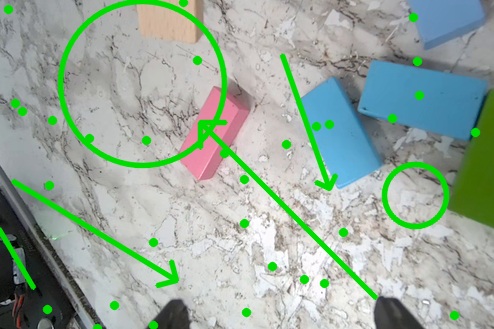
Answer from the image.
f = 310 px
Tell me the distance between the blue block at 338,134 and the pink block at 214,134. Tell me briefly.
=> About 9.0 cm.
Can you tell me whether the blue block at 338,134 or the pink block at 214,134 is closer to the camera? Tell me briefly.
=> The blue block, it seems.
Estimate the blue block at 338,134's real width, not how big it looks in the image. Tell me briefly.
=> About 2.9 cm across.
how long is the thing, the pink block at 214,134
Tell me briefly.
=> Around 6.3 cm, longest side.
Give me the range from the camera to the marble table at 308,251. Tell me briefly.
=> Approximately 20.4 cm.
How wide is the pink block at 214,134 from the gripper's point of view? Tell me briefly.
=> About 3.2 cm.
